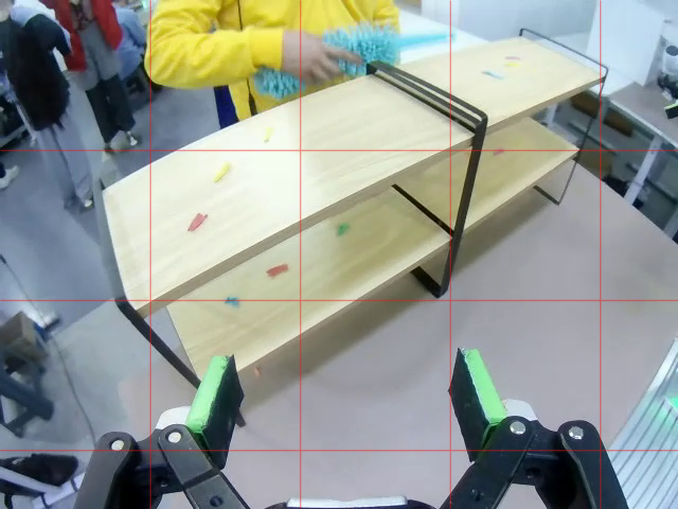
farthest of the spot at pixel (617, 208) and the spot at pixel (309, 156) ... The spot at pixel (617, 208)
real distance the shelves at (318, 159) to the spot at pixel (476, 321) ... 416 mm
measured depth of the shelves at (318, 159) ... 390 mm
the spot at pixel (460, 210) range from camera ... 501 mm
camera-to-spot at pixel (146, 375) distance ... 602 mm
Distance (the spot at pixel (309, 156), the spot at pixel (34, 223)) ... 2769 mm
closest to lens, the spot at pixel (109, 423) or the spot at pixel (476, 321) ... The spot at pixel (476, 321)
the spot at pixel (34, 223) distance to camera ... 2130 mm
